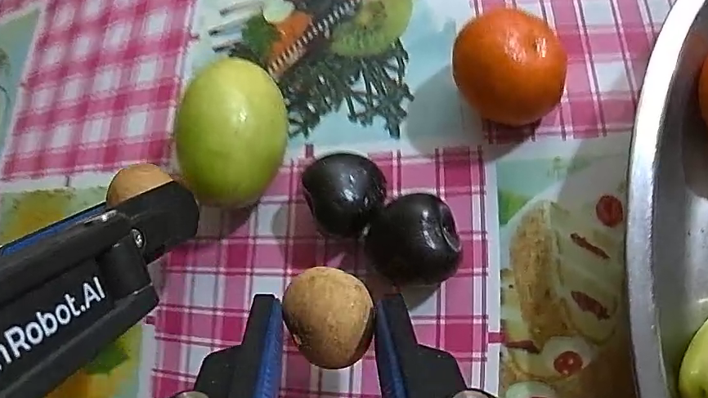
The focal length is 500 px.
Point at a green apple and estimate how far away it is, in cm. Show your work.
Pixel: (230, 129)
Edges: (230, 57), (230, 207)
Span in pixels = 207 − 57 = 150 px
Physical span ≈ 5.0 cm
Depth = focal length × physical span / span in pixels = 500 × 5.0 / 150 = 16.7 cm
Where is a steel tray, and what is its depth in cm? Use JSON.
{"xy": [651, 207], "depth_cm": 10.6}
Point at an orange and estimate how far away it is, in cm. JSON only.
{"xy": [509, 65], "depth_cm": 13.3}
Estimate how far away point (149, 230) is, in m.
0.126
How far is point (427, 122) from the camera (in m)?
0.167
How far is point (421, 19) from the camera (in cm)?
17.8
